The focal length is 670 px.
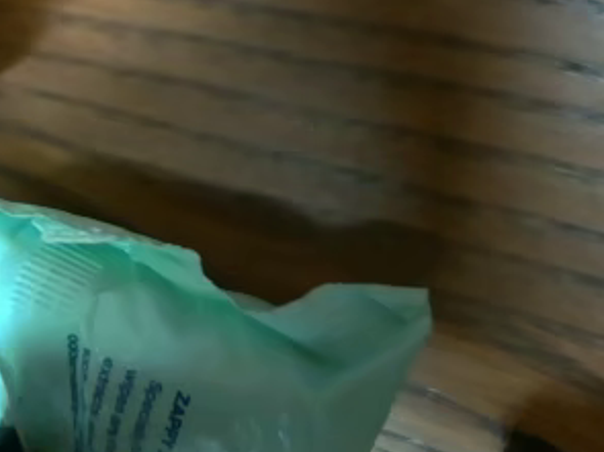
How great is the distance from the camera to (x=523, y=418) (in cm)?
9.6

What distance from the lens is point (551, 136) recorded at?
0.284 feet

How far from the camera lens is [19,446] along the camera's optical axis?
0.275 feet

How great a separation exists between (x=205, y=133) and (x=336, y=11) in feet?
0.083

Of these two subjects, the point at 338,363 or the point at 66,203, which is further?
the point at 66,203

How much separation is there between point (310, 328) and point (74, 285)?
29 mm

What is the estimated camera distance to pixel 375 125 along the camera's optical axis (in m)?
0.091

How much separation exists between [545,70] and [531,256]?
0.97 inches

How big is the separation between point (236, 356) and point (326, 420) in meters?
0.013

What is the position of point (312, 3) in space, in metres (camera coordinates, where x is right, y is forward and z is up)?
(0.001, 0.089, 0.030)

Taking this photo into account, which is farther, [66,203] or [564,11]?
[66,203]

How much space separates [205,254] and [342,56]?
0.036 meters

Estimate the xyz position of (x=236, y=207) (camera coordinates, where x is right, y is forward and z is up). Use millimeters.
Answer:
(-10, 98, 3)

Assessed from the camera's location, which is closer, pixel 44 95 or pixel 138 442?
pixel 138 442

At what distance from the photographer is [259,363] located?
7.6cm

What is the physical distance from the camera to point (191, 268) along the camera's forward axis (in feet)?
0.271

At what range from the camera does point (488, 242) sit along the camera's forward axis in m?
0.091

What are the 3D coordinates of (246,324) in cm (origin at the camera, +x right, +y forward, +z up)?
(-0.7, 7.9, -1.2)

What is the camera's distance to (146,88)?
97mm

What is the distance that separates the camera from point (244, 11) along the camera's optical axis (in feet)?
0.299

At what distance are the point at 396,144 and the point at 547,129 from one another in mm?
20
